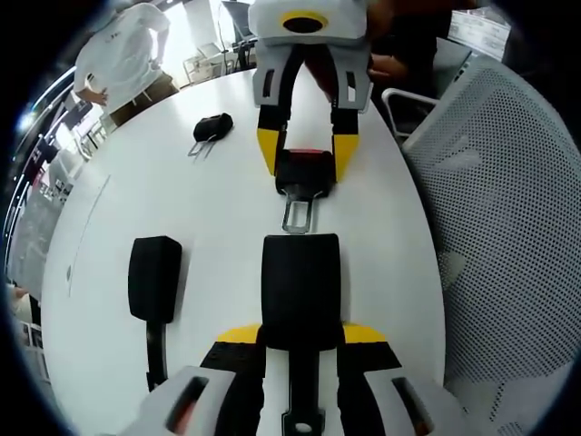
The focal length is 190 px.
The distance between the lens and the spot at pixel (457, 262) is 135 millimeters.
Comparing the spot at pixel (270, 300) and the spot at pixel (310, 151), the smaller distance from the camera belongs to the spot at pixel (270, 300).
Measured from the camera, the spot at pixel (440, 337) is 106 millimeters away.
